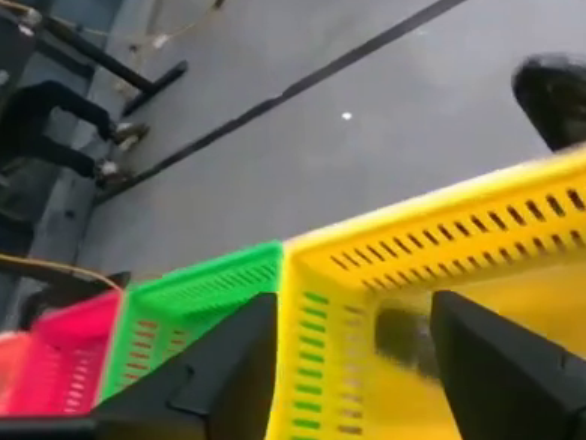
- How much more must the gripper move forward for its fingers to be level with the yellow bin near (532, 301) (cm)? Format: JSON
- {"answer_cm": 7.6}
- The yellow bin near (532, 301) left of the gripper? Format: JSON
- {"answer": false}
